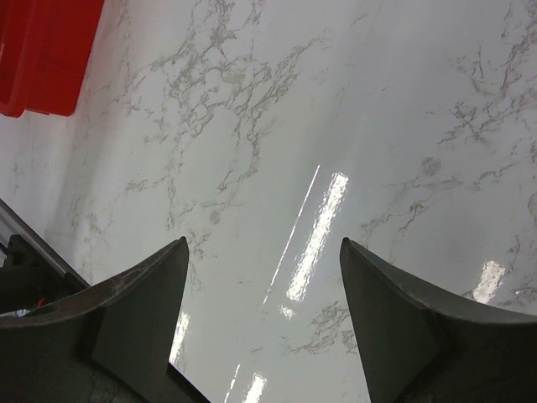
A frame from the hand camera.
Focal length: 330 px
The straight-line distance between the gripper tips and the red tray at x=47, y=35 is 40.5 centimetres.
